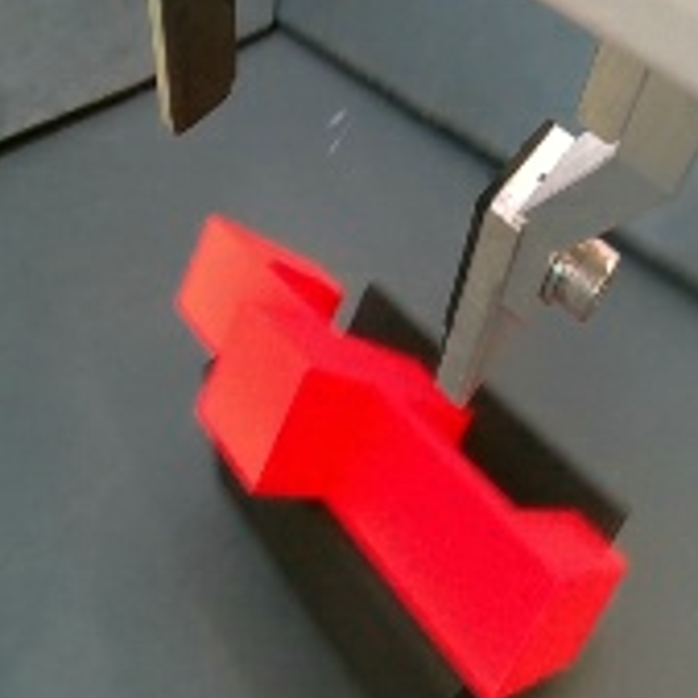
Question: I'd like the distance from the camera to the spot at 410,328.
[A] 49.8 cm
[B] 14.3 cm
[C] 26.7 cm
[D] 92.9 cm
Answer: C

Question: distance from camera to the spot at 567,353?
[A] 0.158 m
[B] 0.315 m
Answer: B

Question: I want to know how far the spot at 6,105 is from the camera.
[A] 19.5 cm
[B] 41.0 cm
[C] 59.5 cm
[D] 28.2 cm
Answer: B

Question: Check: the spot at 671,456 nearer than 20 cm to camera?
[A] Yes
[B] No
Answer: B

